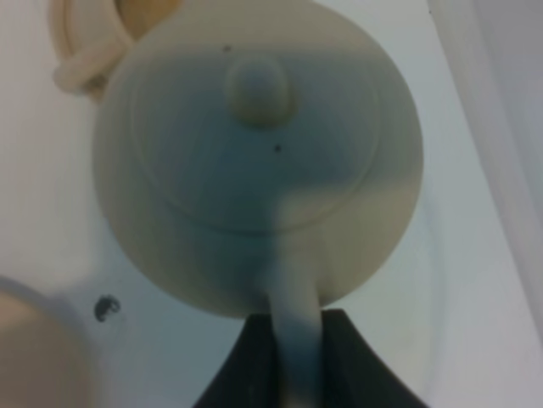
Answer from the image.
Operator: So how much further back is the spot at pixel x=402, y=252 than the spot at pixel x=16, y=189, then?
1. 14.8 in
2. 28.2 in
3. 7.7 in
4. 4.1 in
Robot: 4
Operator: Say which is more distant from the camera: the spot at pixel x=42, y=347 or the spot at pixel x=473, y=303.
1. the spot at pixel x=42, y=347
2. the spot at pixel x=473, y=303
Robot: 2
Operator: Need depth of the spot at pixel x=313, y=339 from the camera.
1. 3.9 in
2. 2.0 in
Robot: 1
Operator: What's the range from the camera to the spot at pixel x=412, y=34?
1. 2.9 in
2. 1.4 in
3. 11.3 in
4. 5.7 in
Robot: 3
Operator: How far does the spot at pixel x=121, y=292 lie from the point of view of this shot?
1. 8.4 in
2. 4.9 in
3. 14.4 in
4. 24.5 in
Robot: 1
